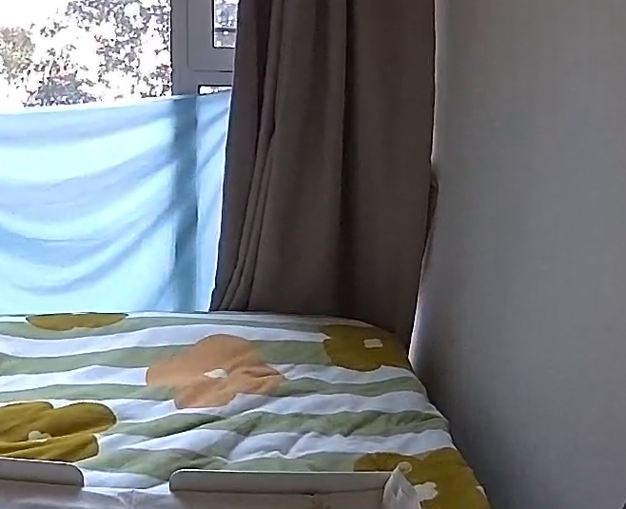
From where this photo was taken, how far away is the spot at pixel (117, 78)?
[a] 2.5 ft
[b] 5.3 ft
b
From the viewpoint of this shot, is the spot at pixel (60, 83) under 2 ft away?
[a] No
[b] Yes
a
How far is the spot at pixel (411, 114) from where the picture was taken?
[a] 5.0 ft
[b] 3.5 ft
a
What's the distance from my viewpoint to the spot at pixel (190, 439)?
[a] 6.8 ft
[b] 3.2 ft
b
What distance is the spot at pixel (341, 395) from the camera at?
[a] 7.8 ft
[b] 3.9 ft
b
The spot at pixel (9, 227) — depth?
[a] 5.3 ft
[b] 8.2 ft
a
